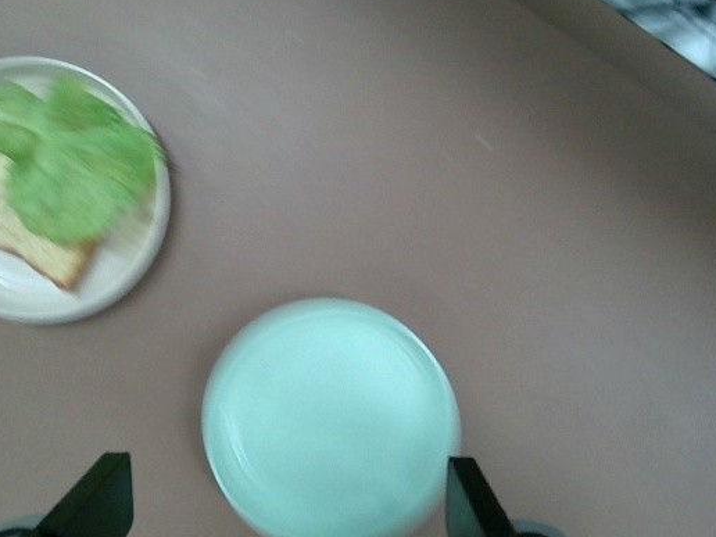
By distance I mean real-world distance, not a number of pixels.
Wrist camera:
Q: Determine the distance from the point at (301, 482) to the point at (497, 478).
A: About 0.168 m
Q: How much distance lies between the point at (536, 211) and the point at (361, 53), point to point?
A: About 0.196 m
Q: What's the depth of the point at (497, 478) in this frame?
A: About 0.465 m
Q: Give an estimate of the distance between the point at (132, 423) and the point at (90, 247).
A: About 0.150 m
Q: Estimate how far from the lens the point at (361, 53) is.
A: About 0.443 m
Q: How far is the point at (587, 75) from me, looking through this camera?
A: About 0.460 m
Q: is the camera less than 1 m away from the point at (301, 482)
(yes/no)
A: Yes
